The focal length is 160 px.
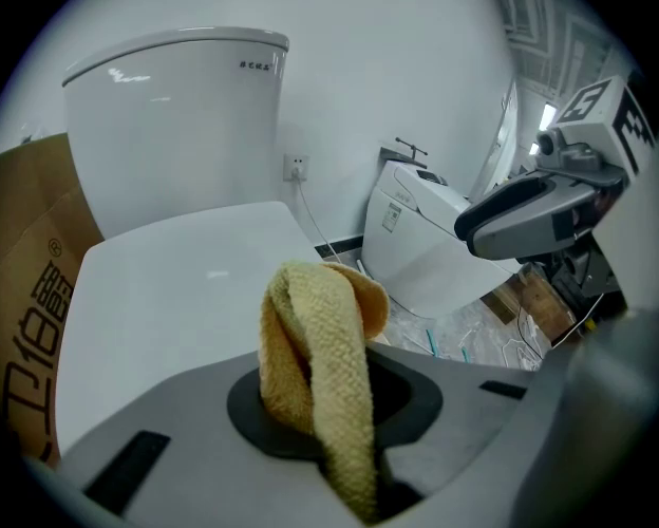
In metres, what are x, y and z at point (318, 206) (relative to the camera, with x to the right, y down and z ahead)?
(-0.046, -0.236, 0.628)

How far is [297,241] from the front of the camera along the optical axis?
8.33 inches

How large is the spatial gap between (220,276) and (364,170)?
0.689 metres

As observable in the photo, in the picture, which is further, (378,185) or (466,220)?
(378,185)

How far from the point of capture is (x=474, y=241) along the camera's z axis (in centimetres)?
8.9

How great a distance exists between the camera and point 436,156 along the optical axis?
0.798 m

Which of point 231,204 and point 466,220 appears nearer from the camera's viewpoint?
point 466,220

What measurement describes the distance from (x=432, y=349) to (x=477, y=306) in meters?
0.579

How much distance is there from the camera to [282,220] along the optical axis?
0.232m

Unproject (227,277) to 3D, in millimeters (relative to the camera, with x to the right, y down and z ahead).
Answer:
(-107, 14, 152)

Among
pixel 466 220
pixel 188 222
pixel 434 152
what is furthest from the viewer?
pixel 434 152

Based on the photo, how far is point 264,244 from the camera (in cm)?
19.3

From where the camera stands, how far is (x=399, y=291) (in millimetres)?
667

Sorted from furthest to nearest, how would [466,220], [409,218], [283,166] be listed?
[409,218] > [283,166] > [466,220]

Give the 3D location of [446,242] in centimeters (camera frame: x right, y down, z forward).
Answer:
(36.7, -6.7, 43.3)

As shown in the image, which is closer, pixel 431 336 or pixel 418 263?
pixel 418 263

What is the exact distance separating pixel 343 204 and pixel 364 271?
1.178 ft

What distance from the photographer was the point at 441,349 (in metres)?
0.582

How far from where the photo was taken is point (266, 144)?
0.221 metres

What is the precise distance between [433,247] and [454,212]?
13.2 centimetres

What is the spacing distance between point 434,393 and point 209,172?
0.336 m

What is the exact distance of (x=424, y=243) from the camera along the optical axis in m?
0.495

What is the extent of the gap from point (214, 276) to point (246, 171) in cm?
19.2
